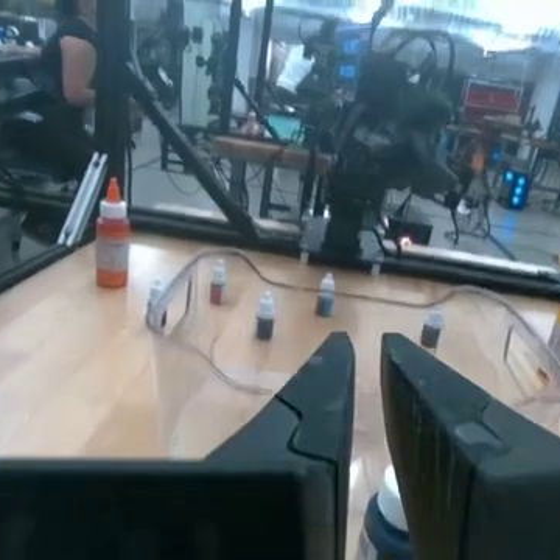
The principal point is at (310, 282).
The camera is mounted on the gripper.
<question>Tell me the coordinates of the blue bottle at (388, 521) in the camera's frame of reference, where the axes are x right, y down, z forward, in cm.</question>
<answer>(3.2, 10.1, 21.0)</answer>
